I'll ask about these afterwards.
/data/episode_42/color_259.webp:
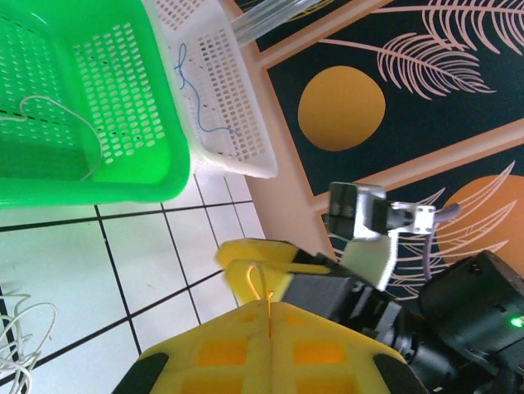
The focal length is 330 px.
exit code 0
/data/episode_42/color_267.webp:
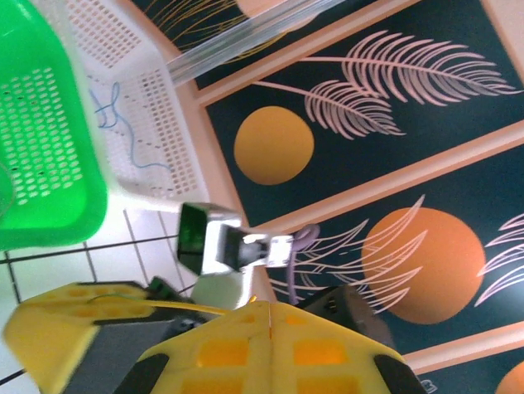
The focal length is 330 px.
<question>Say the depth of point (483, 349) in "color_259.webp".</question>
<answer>around 210 mm</answer>
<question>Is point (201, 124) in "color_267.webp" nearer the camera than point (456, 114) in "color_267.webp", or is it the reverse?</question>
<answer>point (456, 114) in "color_267.webp"</answer>
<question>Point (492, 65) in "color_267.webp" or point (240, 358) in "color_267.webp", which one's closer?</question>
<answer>point (240, 358) in "color_267.webp"</answer>
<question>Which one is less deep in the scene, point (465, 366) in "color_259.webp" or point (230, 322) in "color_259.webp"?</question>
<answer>point (230, 322) in "color_259.webp"</answer>
